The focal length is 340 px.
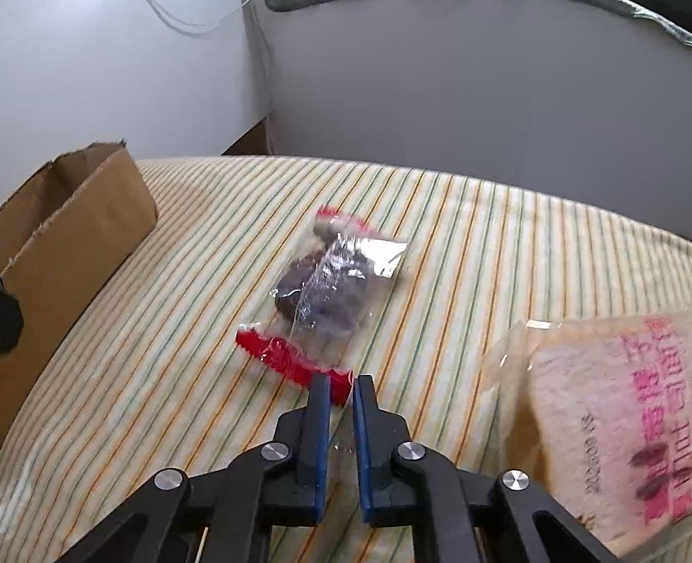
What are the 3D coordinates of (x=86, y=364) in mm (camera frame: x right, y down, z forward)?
(-139, 43, 140)

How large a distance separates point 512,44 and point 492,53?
41mm

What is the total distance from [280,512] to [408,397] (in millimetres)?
72

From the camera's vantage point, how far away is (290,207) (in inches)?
7.84

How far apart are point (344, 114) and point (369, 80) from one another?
0.093 meters

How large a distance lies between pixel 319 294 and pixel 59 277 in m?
0.148

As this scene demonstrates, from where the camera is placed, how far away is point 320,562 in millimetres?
83

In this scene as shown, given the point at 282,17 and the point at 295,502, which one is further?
the point at 282,17

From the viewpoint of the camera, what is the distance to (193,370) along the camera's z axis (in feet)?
0.442

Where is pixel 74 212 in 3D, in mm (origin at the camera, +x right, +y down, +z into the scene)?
(-146, -40, 139)

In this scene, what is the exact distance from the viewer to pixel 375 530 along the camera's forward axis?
89 mm

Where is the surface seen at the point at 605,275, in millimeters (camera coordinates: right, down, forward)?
(139, -5, 144)

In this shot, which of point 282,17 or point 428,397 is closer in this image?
point 428,397

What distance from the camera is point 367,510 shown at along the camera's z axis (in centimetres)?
5.9

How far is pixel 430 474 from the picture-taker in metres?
0.062

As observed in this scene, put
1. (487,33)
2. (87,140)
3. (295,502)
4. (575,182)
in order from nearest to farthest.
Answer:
(295,502) < (87,140) < (487,33) < (575,182)

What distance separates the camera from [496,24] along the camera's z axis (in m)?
0.392

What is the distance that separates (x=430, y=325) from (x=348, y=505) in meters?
0.078

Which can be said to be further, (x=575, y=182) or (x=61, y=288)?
(x=575, y=182)

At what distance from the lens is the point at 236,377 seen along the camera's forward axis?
131 millimetres

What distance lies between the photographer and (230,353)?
13.9 centimetres

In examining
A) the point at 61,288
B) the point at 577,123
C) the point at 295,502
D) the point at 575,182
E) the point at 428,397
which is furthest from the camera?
the point at 575,182

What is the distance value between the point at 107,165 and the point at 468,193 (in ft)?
0.700
